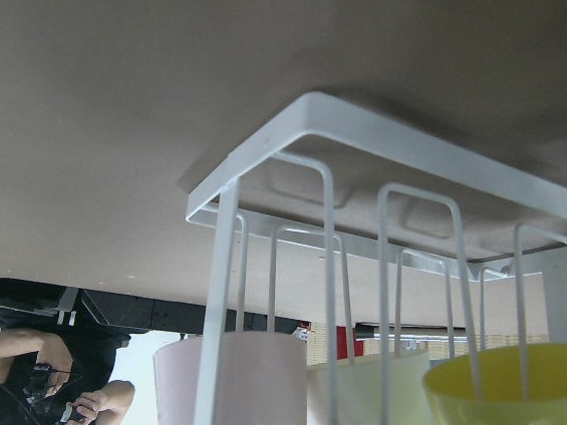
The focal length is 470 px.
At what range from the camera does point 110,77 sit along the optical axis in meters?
0.149

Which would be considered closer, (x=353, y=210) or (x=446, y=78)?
(x=446, y=78)

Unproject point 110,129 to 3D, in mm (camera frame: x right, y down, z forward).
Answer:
(-67, -32, 183)

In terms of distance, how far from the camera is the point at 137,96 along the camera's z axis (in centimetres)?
15.8

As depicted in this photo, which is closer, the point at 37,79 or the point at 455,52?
the point at 455,52

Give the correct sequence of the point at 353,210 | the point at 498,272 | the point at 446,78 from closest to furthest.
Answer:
the point at 446,78 → the point at 353,210 → the point at 498,272

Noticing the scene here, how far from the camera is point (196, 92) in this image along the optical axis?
153mm

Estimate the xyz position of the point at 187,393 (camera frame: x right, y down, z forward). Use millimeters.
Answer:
(-40, 76, 196)

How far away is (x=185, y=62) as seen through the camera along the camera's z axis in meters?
0.138

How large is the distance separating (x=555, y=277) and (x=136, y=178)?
9.89 inches

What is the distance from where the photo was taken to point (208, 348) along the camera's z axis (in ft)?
0.564

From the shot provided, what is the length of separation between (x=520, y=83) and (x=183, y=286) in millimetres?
487

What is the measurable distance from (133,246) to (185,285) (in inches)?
7.43

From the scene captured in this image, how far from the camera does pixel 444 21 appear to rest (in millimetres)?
113

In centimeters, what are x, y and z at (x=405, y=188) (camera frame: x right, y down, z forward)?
(5.5, -1.1, 20.9)

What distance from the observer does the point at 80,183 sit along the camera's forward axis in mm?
246

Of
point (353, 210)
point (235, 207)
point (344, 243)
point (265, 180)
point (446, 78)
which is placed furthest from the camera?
point (344, 243)

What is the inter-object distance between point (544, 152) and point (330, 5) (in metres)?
0.109

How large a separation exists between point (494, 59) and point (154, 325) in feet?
2.262

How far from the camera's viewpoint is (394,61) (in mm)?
129

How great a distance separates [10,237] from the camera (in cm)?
38.2

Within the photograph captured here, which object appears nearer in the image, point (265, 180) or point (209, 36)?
point (209, 36)

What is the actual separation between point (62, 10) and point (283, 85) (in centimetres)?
6.3
